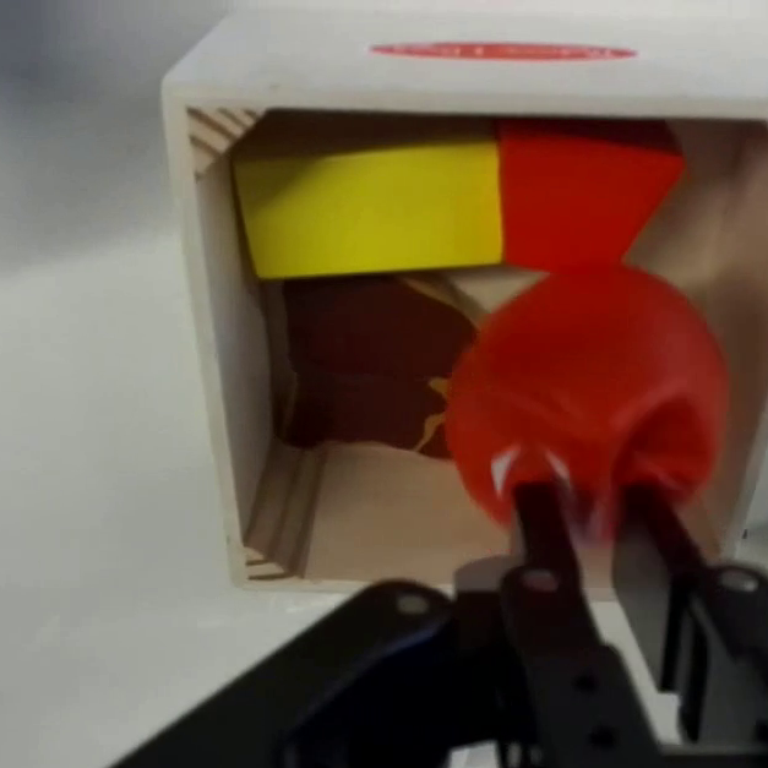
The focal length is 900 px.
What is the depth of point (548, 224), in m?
0.206
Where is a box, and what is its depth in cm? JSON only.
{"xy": [315, 66], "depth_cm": 16.5}
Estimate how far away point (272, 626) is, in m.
0.338
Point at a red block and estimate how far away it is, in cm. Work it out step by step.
Location: (584, 189)
Edges: (501, 195), (666, 195)
Apparent span = 666 - 501 = 165 px
Physical span ≈ 3.7 cm
Depth = focal length · physical span / apparent span = 900 · 3.7 / 165 = 20.2 cm
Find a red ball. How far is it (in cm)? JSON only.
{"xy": [592, 355], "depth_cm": 16.9}
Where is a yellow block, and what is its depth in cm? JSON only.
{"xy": [376, 208], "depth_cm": 20.0}
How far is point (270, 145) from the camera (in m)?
0.193
